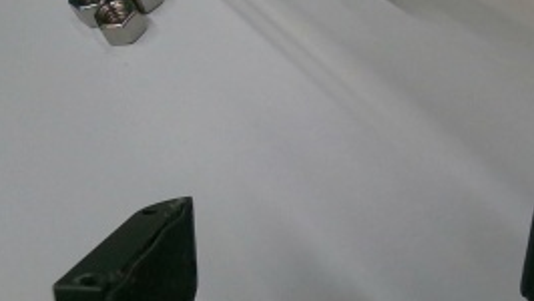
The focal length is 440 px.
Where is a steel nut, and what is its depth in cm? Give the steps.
Location: (121, 21)
Opposite edges: (106, 4), (136, 40)
Size in the image = √((136 - 106)² + (40 - 4)²) = 47 px
Physical size ≈ 2.4 cm
Depth = focal length × physical size / size in the image = 440 × 2.4 / 47 = 22.5 cm
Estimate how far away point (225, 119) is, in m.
0.201
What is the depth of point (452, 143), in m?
0.184
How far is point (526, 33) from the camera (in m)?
0.207
